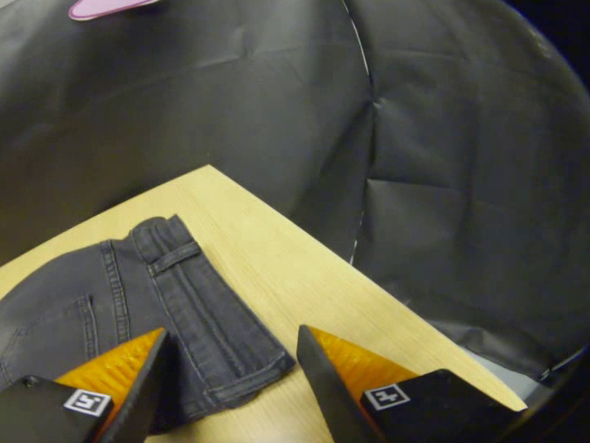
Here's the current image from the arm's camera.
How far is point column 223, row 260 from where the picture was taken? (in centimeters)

22.7 cm

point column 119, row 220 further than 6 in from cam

Yep

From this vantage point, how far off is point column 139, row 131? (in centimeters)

33.9 cm

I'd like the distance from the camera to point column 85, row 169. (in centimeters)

30.9 cm

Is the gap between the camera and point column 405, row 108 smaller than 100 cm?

Yep

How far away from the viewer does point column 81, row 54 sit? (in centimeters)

20.4 cm

